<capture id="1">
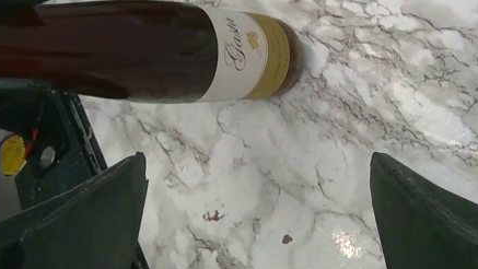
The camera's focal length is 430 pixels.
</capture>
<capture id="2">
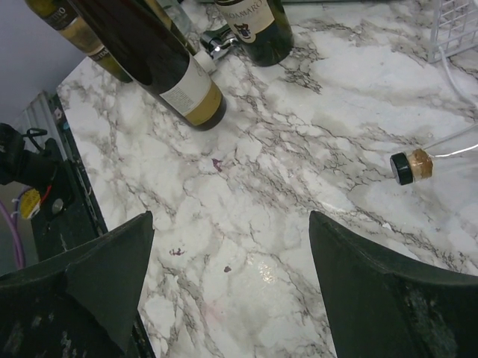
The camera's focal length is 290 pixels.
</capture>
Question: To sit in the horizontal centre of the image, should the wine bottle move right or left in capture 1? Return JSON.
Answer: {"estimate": "right"}

